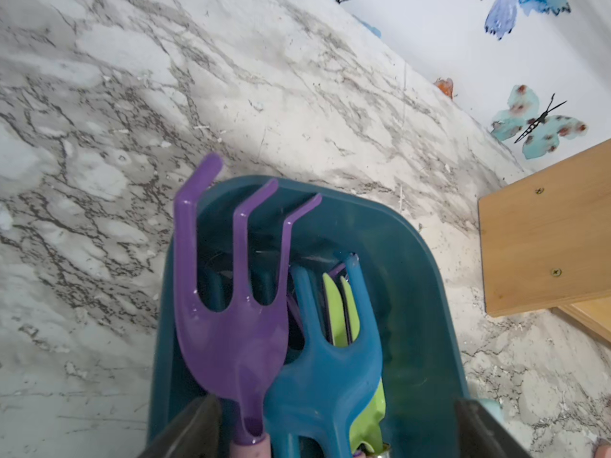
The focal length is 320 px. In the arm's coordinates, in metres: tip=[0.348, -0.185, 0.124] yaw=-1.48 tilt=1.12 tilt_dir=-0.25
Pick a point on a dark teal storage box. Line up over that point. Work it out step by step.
Dark teal storage box: at (350, 225)
Spot straight below the gripper: (253, 423)
Gap right in the image ≈ 0.047 m
Gap up in the image ≈ 0.103 m
Image right, in the arm's axes = (cos(yaw), sin(yaw)) = (cos(-1.48), sin(-1.48)) = (0.091, -0.996)
Image up, in the arm's axes = (-sin(yaw), cos(yaw)) = (0.996, 0.091)
Move = gap right × image right + gap up × image up = 0.047 × (0.091, -0.996) + 0.103 × (0.996, 0.091) = (0.107, -0.037) m
Goal = tip + move = (0.348, -0.185) + (0.107, -0.037) = (0.455, -0.222) m
Distance to move = √(0.107² + (-0.037)²) = 0.113 m
Lined up before the move (within 0.02 m)? 0.113 ≥ 0.02, so no
